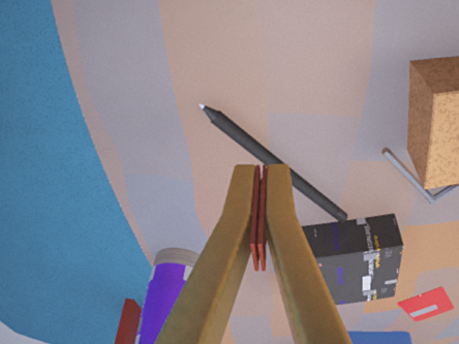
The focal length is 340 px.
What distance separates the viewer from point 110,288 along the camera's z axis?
2387 millimetres

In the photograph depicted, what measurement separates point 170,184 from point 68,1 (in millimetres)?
128

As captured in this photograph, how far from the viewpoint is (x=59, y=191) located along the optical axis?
1.657 m

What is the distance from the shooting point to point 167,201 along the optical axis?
23.2 cm

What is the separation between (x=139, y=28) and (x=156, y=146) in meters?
0.073

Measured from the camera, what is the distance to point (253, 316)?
35.4 centimetres

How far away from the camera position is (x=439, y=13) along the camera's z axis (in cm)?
12.0

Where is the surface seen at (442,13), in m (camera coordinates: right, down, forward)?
(0.096, -0.074, 0.120)

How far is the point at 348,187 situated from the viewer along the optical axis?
203mm

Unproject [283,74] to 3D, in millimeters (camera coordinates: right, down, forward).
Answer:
(26, -47, 157)

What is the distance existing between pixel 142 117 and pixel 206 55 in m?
0.055

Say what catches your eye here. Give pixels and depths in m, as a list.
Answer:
- hex key [415, 181]: 0.186 m
- pen [271, 158]: 0.185 m
- card [427, 304]: 0.315 m

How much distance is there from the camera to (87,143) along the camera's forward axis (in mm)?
1398

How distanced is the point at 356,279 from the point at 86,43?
23.2 centimetres

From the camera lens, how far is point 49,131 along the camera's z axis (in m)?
1.380
